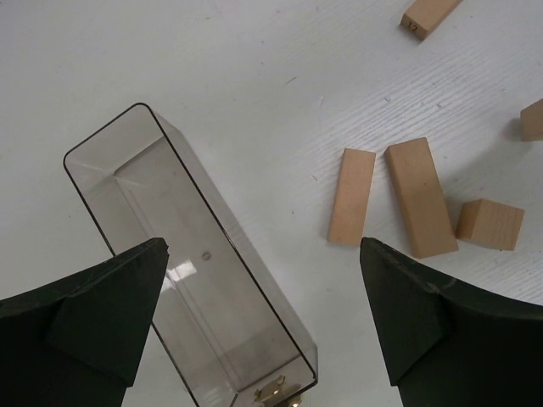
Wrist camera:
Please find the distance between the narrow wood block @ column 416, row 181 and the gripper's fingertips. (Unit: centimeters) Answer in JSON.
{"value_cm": 15.6}
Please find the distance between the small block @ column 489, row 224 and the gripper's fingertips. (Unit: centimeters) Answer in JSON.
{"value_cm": 17.4}
